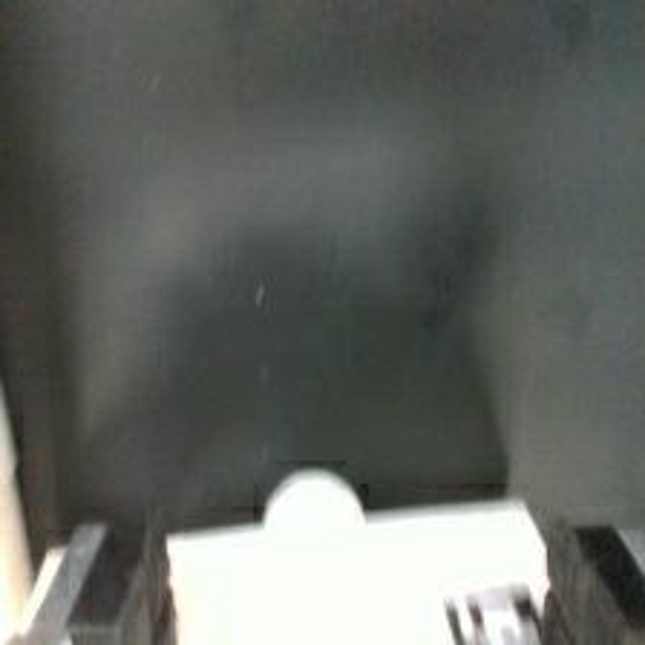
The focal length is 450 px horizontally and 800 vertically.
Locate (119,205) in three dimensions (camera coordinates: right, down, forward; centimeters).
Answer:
(-4.0, -1.2, 8.9)

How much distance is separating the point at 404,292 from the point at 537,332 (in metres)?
0.034

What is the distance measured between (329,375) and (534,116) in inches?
2.12

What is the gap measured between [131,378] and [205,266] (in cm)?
2.2

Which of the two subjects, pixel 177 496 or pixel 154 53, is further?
pixel 177 496

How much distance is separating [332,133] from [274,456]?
1.73 inches

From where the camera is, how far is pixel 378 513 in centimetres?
11.0

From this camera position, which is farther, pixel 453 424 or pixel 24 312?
pixel 453 424

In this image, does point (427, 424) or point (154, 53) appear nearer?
point (154, 53)

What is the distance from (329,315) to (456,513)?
0.047 m

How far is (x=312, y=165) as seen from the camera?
3.63 inches

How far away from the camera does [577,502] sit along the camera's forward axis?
12.3 centimetres

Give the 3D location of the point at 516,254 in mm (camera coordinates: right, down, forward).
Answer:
(43, -8, 104)

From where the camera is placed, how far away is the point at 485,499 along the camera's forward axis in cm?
11.8

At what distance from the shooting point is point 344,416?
0.350 ft

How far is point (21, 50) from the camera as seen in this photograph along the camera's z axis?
80 millimetres

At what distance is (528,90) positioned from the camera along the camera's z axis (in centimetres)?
9.5

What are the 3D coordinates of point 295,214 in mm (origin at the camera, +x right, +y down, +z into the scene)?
(-7, -12, 94)

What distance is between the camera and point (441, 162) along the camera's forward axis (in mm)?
96

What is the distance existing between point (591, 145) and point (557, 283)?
19 mm

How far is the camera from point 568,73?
0.314 ft
